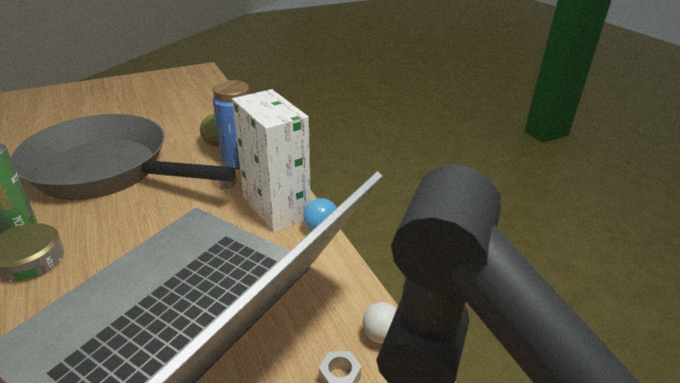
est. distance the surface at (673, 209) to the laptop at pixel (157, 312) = 2.502 m
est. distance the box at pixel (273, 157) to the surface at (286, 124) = 0.047 m
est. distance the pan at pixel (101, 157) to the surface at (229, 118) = 0.268 m
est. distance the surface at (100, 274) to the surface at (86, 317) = 0.069 m
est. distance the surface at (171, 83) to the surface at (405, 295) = 1.004 m
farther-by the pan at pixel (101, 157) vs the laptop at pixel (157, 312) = 0.301 m
